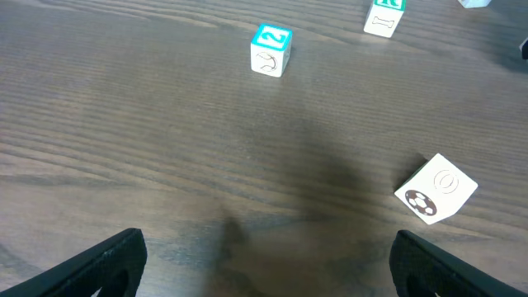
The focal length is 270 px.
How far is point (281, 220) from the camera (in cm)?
18.3
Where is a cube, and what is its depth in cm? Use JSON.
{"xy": [272, 40], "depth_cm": 22.5}
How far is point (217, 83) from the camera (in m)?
0.241
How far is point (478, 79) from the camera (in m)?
0.253
